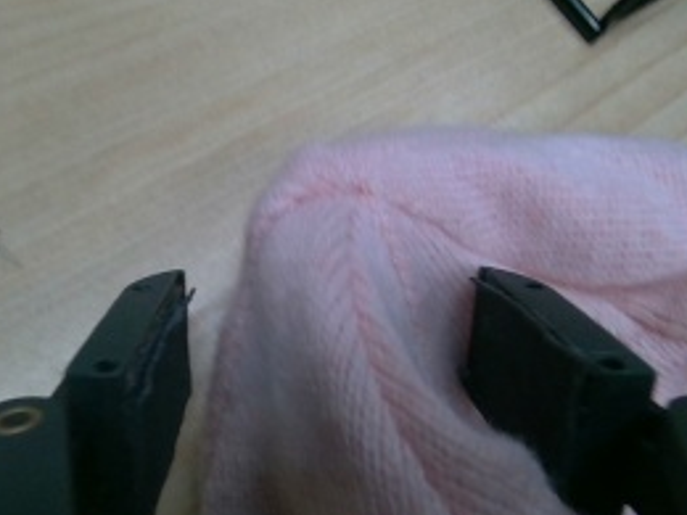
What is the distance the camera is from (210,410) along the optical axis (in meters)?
0.094

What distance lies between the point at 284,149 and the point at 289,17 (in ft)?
0.124

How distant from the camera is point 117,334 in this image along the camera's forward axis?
0.076m

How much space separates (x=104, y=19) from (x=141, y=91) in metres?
0.022

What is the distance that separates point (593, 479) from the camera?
0.076 m

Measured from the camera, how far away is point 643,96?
0.165m

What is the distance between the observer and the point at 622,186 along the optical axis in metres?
0.099

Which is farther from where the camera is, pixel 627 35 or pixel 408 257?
pixel 627 35

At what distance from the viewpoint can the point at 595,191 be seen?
0.098 m

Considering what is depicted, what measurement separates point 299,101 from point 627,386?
0.325ft

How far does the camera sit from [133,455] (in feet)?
0.218

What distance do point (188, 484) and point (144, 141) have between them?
0.256 feet

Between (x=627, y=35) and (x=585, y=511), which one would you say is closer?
(x=585, y=511)

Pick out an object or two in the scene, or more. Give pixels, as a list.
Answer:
- pink beanie [453, 215]

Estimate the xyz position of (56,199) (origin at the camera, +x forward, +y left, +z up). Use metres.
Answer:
(0.122, 0.064, 0.013)

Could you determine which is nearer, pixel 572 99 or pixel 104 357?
pixel 104 357

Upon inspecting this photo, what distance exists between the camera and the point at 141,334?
0.075 metres

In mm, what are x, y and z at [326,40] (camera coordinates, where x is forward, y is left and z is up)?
(149, 5, 55)
